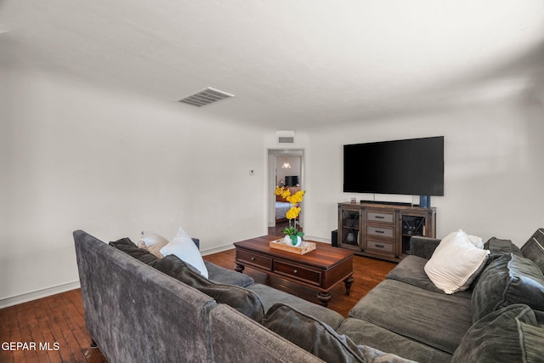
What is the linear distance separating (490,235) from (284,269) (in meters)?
3.02

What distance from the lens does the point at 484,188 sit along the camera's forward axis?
11.6 ft

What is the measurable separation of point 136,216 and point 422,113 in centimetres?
457

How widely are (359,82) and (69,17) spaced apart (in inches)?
101

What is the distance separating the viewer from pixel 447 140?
12.6ft

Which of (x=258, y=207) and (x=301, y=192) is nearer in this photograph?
(x=301, y=192)

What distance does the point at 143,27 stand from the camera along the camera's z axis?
181 centimetres

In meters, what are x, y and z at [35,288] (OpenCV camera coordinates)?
(-2.61, 1.18, 2.79)

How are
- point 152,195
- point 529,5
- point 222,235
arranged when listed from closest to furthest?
point 529,5 → point 152,195 → point 222,235

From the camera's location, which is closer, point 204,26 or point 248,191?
point 204,26

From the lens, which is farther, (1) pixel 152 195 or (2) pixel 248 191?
(2) pixel 248 191

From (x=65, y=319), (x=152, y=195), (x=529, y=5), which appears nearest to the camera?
(x=529, y=5)

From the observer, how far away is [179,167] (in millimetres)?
4082

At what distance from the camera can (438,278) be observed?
2023 mm

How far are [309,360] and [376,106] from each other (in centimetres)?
368

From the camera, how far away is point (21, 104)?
2697 mm

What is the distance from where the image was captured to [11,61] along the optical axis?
2.35m

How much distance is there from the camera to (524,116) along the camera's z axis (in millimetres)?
3234

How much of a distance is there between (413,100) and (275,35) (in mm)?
2405

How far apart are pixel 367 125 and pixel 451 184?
5.42 ft

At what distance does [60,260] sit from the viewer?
2.97 meters

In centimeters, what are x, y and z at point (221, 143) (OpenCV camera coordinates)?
(-93, -71, 467)

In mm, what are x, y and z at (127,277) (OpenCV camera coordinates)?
(-758, 502, 1323)
